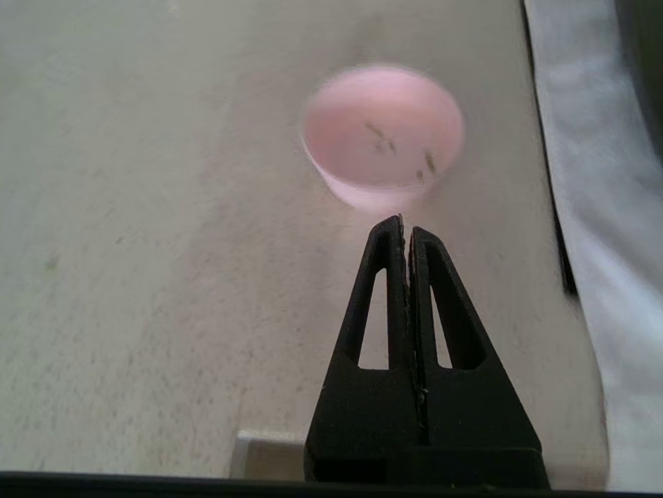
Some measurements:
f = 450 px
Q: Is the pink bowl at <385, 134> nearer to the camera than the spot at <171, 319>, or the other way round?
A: spot at <171, 319>
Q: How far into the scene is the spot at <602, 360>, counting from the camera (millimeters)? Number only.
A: 274
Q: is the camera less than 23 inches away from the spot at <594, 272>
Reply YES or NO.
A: YES
